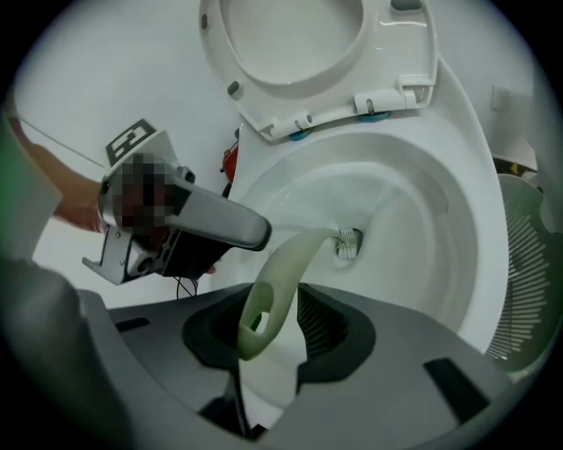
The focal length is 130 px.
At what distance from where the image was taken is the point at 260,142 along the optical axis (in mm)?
295

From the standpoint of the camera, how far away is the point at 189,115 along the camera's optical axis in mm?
493

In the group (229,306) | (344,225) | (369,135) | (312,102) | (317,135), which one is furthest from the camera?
(344,225)

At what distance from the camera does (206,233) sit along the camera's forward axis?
74 millimetres

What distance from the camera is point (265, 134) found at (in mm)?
263

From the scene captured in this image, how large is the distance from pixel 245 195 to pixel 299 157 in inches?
5.11

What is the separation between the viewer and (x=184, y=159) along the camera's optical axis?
21.22 inches

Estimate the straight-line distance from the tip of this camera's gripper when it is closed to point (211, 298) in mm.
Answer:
54

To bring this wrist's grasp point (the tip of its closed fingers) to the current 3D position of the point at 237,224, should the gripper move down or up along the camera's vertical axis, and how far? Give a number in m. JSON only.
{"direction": "up", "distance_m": 0.051}

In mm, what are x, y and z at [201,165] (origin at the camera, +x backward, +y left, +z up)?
(-609, 421, 291)

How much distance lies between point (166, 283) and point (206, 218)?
2.513ft

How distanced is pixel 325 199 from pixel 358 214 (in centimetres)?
8.1

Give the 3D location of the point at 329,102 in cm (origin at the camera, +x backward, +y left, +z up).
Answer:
(-16.6, -7.8, 19.3)

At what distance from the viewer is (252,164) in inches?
11.23

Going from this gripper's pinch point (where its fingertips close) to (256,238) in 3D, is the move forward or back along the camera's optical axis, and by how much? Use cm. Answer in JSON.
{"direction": "back", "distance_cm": 2.3}

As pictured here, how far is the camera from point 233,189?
10.86 inches

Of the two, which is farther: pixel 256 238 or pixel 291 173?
pixel 291 173

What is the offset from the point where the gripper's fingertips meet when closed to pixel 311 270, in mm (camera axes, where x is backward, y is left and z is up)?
(-168, -74, -54)

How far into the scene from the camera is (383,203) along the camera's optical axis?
0.656ft

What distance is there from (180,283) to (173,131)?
2.444ft

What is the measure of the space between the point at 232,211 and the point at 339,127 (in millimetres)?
229

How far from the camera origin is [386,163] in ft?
0.550

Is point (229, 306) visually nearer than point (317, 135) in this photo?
Yes

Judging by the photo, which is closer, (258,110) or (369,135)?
(369,135)

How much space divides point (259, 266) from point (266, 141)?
0.927ft

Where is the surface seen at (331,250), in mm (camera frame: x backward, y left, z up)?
(-320, -126, -74)

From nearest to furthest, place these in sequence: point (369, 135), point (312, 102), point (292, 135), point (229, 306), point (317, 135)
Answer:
point (229, 306)
point (369, 135)
point (312, 102)
point (317, 135)
point (292, 135)
